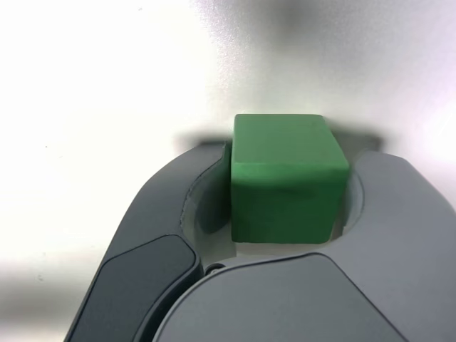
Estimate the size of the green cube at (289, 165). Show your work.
Physical size: about 5.3 cm
Edges: (289, 115), (289, 242)
Apparent size = 242 - 115 = 127 px
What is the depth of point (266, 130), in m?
0.108
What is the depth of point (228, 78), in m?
0.114
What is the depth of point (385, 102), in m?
0.116
